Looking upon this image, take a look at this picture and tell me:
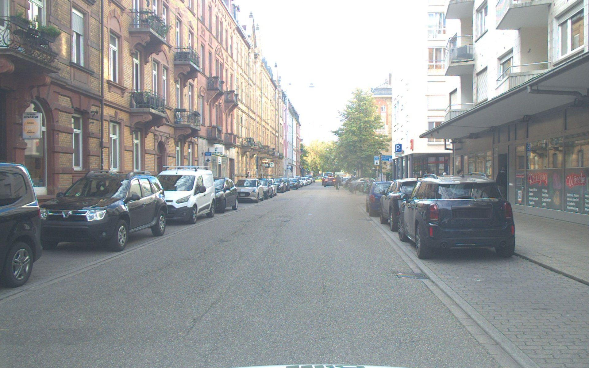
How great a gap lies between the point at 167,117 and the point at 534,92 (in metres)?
20.3

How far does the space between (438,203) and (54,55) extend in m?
13.8

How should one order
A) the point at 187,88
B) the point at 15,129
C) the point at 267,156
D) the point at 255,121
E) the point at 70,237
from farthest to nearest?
the point at 267,156
the point at 255,121
the point at 187,88
the point at 15,129
the point at 70,237

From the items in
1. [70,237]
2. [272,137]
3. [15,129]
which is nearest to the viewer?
[70,237]

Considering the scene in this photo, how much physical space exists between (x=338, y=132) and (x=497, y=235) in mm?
57791

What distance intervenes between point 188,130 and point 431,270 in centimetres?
2327

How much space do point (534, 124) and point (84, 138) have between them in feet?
54.7

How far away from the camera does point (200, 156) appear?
115ft

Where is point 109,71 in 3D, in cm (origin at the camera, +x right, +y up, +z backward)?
(-804, 442, -2096)

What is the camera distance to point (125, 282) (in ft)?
24.2

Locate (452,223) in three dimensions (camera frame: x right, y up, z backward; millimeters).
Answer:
(2850, -755, -9234)

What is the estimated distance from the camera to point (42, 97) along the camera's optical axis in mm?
15979

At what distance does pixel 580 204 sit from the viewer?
14.0m

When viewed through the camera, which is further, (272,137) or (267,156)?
(272,137)

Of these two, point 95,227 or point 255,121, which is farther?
point 255,121

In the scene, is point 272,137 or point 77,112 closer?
point 77,112

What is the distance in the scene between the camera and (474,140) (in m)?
24.5

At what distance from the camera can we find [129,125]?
75.2 ft

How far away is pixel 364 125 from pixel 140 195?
5373 centimetres

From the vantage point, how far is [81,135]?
19228 mm

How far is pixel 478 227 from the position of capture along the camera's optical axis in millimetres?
8941

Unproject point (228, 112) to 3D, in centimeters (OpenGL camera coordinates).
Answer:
(-645, 596, -4493)

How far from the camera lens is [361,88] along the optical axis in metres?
63.7
